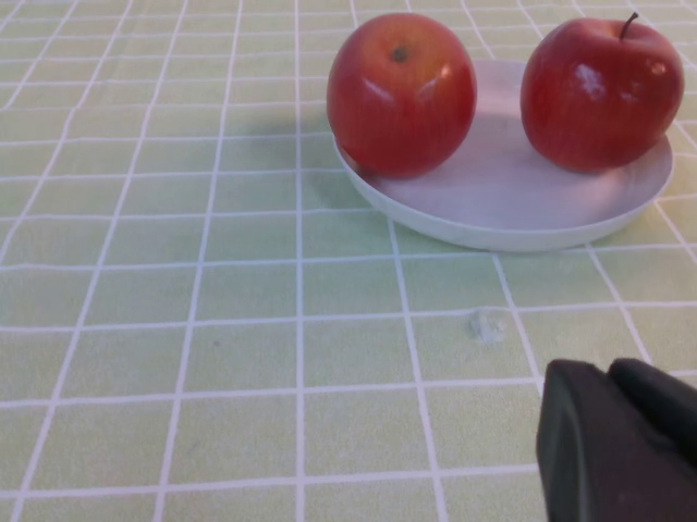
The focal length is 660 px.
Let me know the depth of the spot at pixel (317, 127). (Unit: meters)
About 0.418 m from the camera.
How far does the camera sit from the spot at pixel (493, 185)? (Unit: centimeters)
It's about 36.5 cm away.
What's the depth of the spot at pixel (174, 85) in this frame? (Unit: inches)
It's about 18.2 in away.
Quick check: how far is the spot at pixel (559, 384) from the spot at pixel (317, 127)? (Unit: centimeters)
I'd say 33.6 cm.
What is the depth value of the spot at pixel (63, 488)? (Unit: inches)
I'd say 9.2 in.
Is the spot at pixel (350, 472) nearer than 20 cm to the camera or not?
No.
